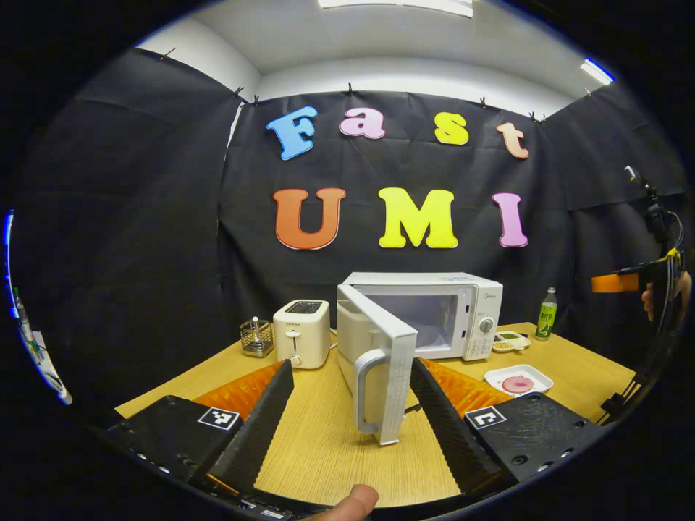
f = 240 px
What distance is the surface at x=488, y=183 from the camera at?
86.9 centimeters.
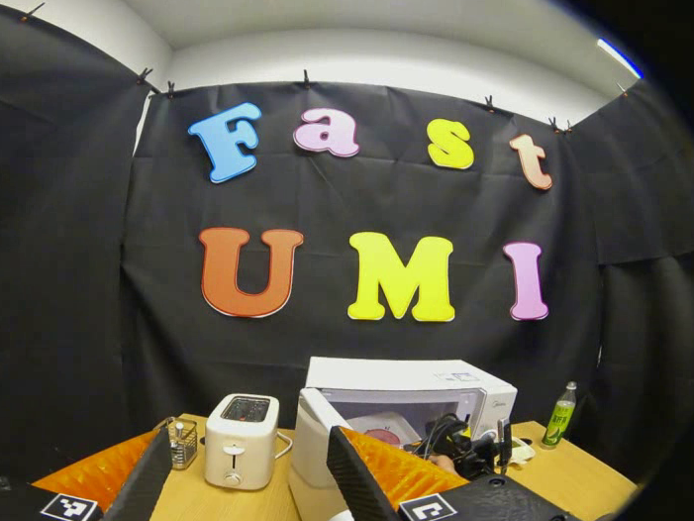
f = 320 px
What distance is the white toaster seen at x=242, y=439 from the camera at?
41.3 centimeters.
